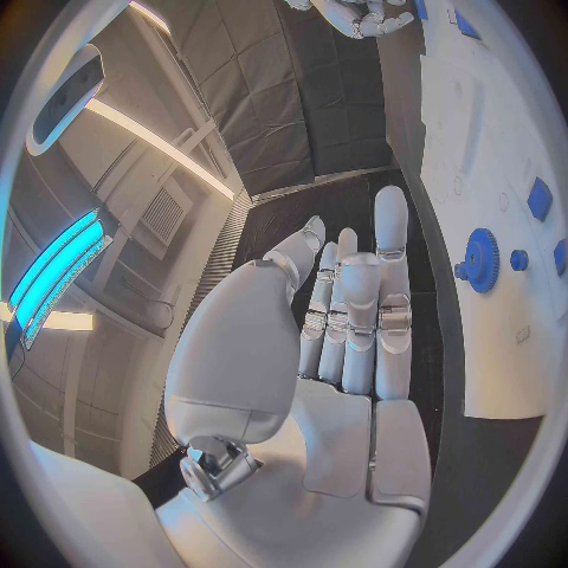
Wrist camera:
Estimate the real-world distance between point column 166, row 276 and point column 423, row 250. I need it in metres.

Approx. 2.356 metres.

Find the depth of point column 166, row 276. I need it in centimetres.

Approx. 155.6 centimetres.

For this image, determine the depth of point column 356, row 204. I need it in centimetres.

Approx. 103.8 centimetres.

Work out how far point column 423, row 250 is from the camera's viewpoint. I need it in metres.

Approx. 0.752 metres.

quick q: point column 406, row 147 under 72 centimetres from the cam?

Yep.

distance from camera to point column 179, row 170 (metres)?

Approx. 1.498 metres.

